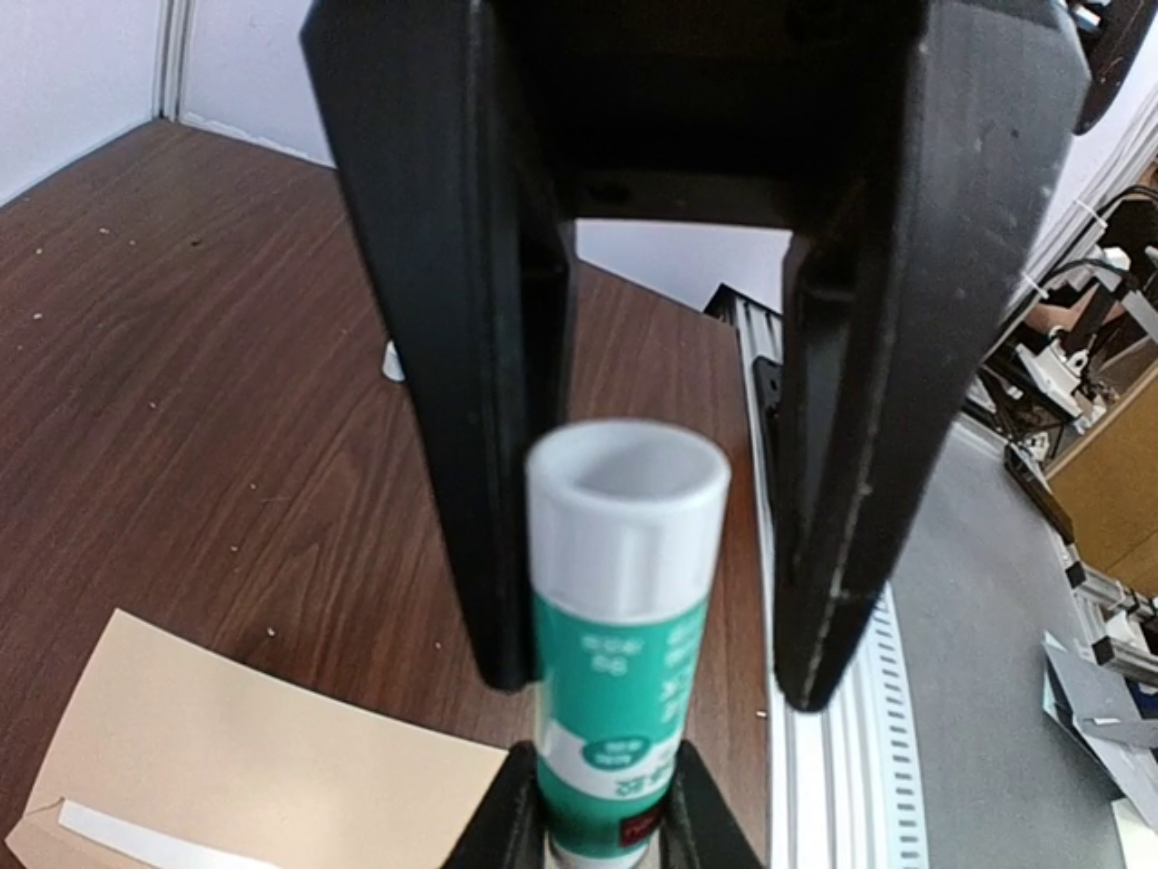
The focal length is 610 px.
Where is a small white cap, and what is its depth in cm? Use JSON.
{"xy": [628, 533], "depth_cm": 5.2}
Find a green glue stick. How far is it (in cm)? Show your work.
Location: (628, 678)
Edges: (536, 644), (699, 644)
Apparent size = 699 − 536 = 163 px
Physical size ≈ 1.7 cm
Depth = focal length × physical size ÷ apparent size = 610 × 1.7 ÷ 163 = 6.4 cm
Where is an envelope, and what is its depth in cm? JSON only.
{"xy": [190, 761], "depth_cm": 19.6}
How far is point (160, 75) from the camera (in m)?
0.488
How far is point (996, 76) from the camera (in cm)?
3.8
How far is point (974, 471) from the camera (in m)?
0.654
